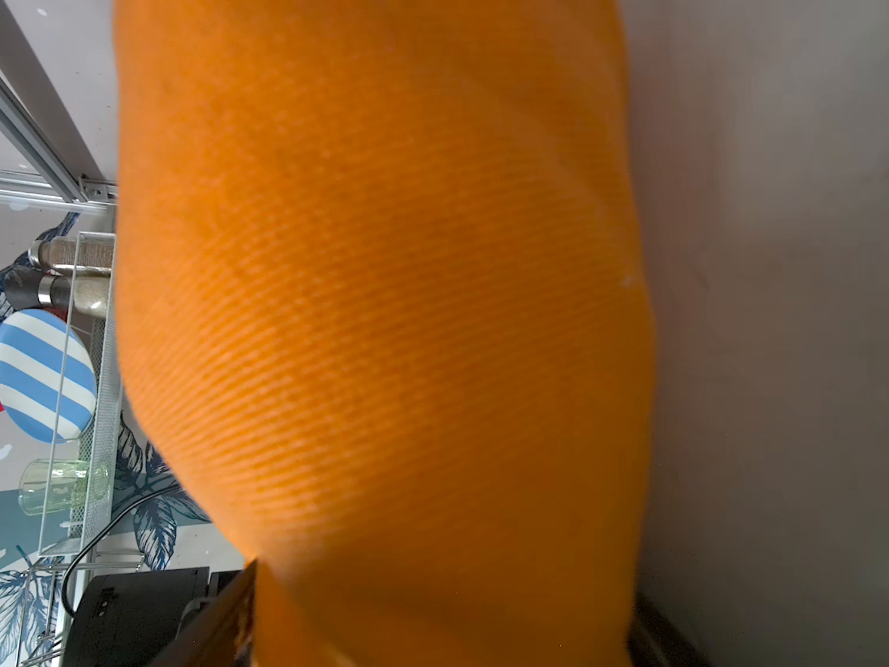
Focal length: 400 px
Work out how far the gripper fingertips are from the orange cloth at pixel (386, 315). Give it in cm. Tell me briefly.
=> Estimated at 6.9 centimeters.
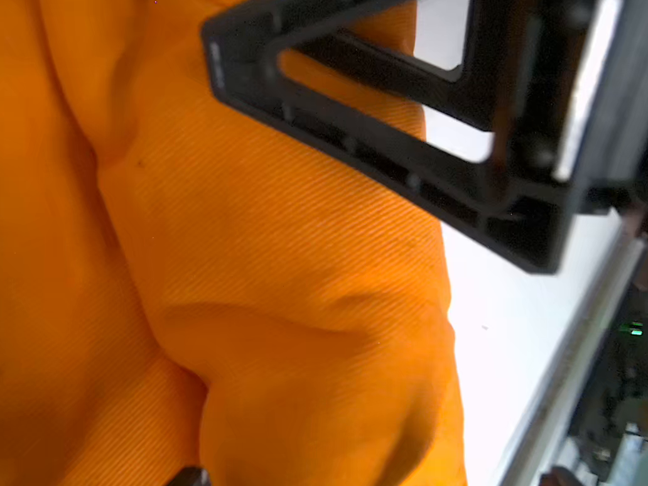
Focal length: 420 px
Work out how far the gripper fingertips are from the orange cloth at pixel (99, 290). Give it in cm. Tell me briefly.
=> Estimated at 9.4 centimeters.
